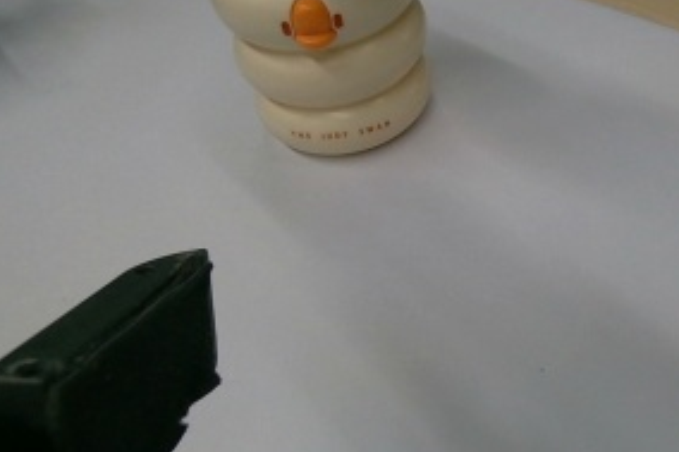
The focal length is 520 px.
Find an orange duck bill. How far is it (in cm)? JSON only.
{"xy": [312, 20], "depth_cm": 21.9}
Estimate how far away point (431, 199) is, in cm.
26.3
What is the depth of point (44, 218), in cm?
28.9
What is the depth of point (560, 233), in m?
0.240
